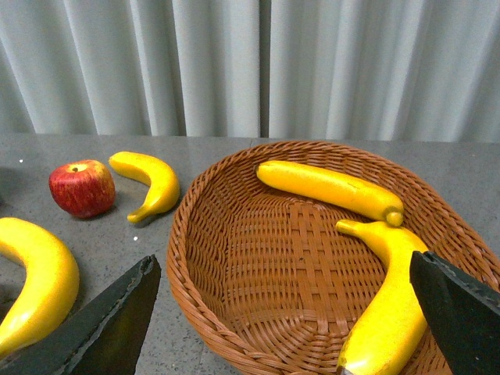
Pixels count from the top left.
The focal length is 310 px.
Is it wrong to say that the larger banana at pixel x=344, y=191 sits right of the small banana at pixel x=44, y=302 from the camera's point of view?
no
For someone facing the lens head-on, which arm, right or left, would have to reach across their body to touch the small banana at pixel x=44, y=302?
left
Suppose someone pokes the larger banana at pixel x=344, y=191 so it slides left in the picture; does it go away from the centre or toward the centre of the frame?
toward the centre
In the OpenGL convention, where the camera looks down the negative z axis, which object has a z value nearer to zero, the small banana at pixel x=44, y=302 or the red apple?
the small banana
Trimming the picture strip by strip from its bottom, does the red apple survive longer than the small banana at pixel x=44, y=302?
yes
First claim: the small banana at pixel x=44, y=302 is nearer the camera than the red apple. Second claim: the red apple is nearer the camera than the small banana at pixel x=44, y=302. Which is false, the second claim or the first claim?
the second claim
